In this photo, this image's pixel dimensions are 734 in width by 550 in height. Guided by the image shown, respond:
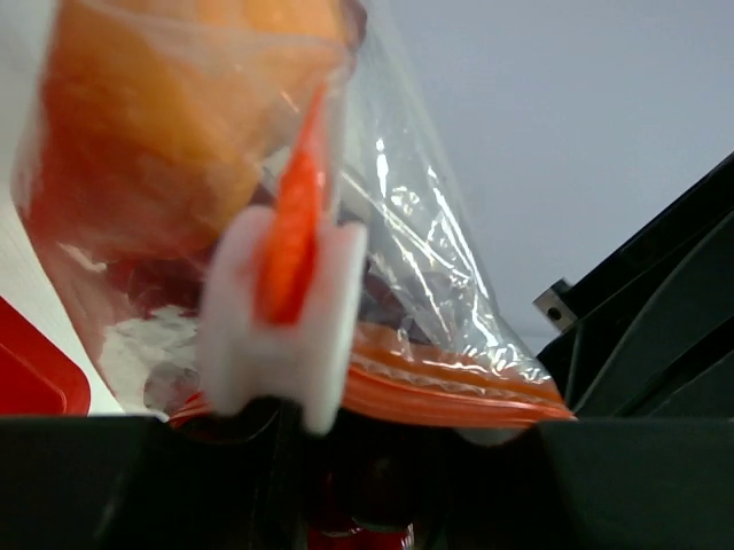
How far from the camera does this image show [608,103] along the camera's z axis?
0.55m

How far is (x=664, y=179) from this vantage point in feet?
1.93

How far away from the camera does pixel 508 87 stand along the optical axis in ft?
1.75

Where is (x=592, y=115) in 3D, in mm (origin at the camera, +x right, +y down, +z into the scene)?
(280, -205, 554)

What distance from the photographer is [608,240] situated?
25.87 inches

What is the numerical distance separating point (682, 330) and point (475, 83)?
47.3 centimetres

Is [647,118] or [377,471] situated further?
[647,118]

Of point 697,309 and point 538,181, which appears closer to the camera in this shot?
point 697,309

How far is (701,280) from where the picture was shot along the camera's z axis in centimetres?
12.8

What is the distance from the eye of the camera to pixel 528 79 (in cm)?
53.1

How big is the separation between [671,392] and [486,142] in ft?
1.64

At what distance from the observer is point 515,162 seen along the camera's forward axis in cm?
59.1

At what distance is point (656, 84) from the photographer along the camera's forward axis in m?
0.53

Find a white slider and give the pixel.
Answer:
[281, 331]

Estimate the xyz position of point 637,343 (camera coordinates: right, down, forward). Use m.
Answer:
(0.079, 0.019, 0.131)

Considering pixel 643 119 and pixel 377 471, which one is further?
pixel 643 119

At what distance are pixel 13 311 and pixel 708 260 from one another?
0.23m
